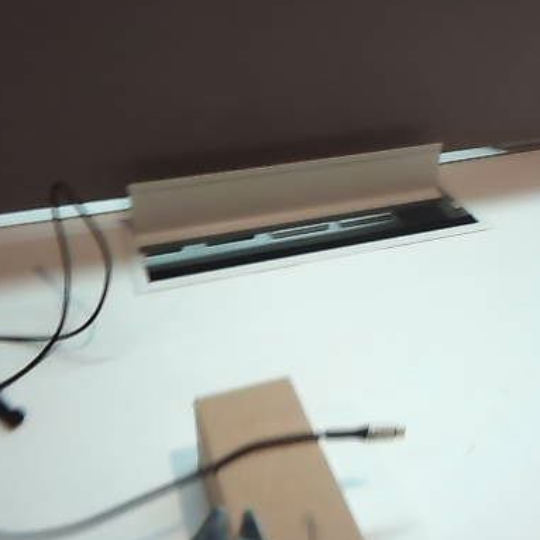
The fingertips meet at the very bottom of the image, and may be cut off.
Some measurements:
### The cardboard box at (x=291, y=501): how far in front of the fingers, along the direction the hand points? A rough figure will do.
Approx. 7 in

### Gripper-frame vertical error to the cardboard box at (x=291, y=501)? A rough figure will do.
Down 8 in

